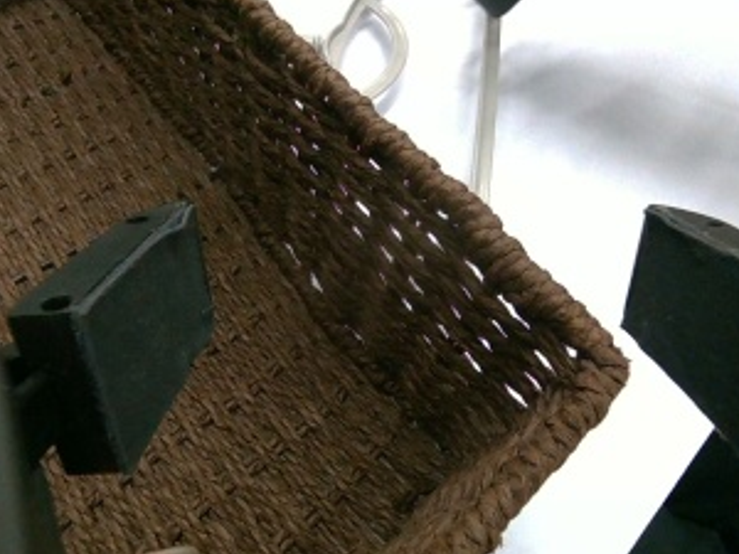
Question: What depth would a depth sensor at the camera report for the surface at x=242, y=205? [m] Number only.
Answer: 0.27

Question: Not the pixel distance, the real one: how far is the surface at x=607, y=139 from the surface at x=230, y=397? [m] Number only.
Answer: 0.28

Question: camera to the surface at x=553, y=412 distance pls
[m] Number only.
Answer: 0.12

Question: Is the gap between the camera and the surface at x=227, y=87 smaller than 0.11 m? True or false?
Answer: false

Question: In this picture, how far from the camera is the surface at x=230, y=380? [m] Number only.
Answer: 0.22

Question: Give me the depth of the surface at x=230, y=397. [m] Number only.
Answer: 0.22

